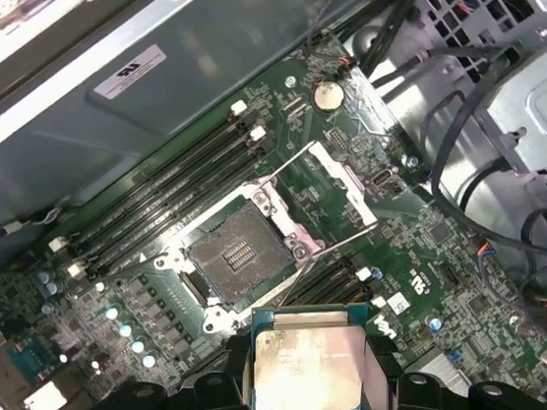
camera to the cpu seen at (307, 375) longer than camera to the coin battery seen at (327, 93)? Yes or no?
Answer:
no
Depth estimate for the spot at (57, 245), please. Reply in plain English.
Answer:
The spot at (57, 245) sits 255 millimeters from the camera.
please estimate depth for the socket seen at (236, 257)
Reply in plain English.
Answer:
From where the picture was taken, the socket seen at (236, 257) is about 270 millimeters away.
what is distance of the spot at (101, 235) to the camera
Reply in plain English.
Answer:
The z-distance from the camera to the spot at (101, 235) is 272 millimeters.
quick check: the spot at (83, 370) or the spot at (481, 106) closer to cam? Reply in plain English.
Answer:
For the spot at (83, 370) versus the spot at (481, 106), closer to the camera is the spot at (481, 106).
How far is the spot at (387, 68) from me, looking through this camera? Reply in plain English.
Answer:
The camera sees the spot at (387, 68) at a depth of 285 millimeters.
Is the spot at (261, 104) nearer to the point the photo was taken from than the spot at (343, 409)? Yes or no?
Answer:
no
